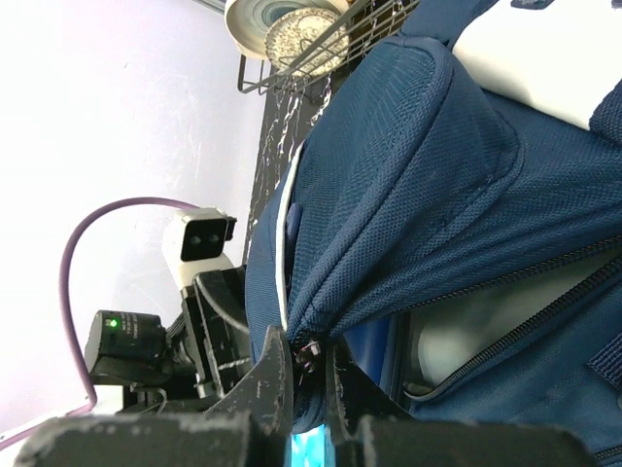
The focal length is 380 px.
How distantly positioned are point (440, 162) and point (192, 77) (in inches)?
30.00

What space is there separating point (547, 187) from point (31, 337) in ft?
2.73

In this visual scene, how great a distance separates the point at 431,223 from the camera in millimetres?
116

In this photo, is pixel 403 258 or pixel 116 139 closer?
pixel 403 258

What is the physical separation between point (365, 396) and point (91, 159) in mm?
758

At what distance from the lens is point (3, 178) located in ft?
2.05

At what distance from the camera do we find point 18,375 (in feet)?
2.22

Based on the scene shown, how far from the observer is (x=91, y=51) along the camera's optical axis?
0.66 m

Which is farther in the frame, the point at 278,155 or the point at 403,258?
the point at 278,155

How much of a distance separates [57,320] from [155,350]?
0.47 m

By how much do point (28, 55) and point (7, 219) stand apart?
10.71 inches

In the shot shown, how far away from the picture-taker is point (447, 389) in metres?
0.23

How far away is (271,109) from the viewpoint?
29.49 inches

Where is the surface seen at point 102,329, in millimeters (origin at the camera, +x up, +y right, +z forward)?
(-83, -193, 344)

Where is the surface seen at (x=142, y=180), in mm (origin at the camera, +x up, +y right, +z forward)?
(111, -336, 737)

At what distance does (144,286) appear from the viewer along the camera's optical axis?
2.528 feet

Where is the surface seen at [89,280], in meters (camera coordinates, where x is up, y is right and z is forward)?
(-0.081, -0.427, 0.716)

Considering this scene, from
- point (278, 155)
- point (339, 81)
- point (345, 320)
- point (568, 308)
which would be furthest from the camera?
point (278, 155)

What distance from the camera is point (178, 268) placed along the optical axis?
32.0cm

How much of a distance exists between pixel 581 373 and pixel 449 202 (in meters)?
0.14

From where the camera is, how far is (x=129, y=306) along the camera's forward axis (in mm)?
762

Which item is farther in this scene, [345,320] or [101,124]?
[101,124]

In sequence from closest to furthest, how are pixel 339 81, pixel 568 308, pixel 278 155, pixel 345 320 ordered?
pixel 345 320
pixel 568 308
pixel 339 81
pixel 278 155
